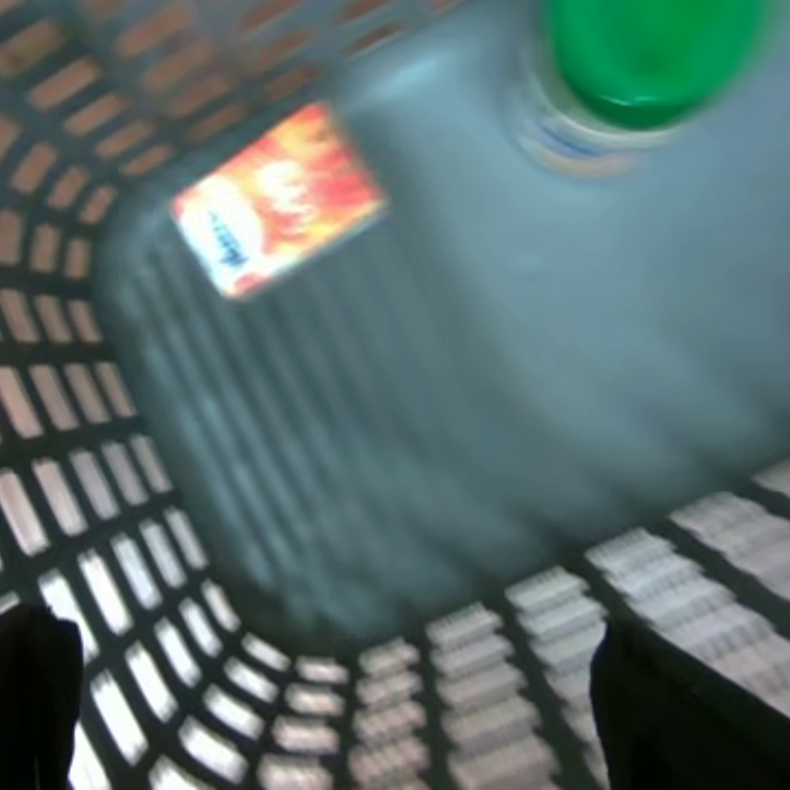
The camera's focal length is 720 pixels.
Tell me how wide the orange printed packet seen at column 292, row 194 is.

5.4cm.

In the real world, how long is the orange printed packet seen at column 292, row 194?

7.7cm.

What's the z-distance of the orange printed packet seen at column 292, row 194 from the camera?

29.1cm.

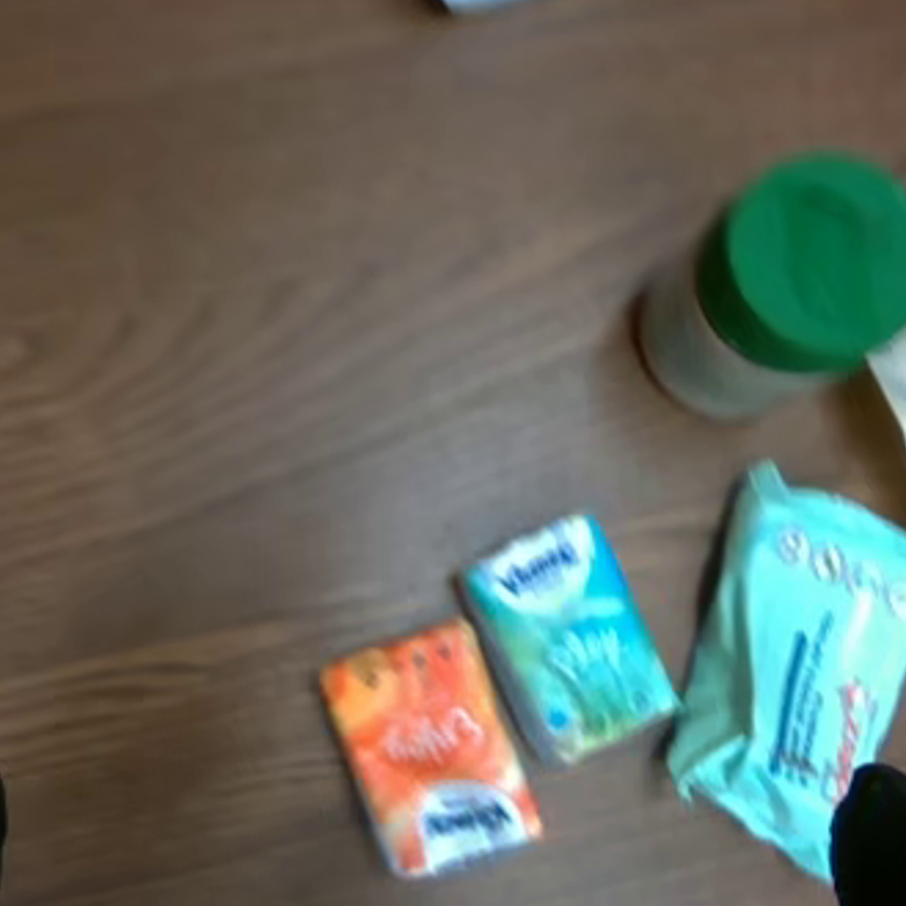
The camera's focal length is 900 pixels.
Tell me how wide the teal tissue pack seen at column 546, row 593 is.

5.2cm.

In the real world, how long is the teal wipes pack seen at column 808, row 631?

11.8cm.

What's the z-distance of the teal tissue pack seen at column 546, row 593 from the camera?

29.8cm.

